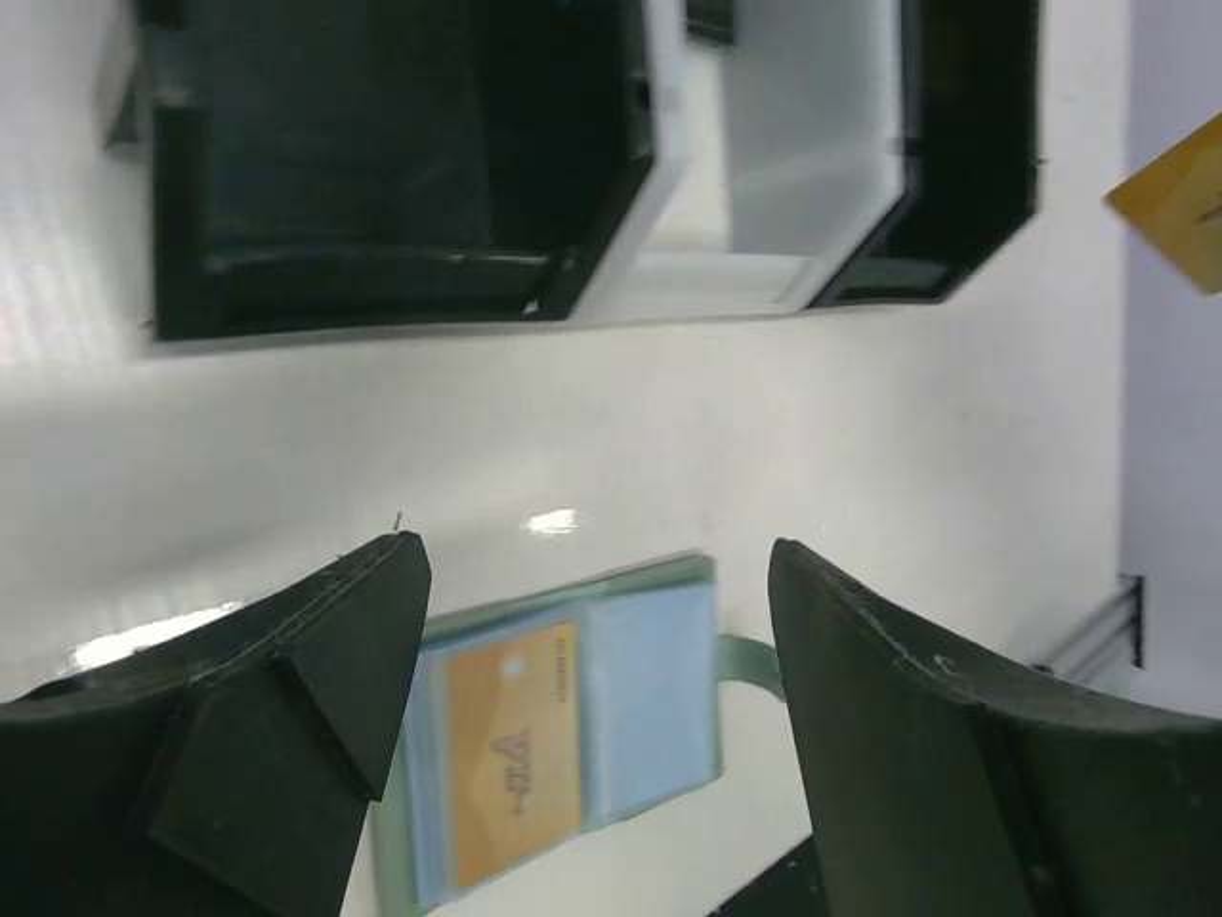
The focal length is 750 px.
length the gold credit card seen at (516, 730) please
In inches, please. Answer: 3.3
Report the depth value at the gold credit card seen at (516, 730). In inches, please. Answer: 10.5
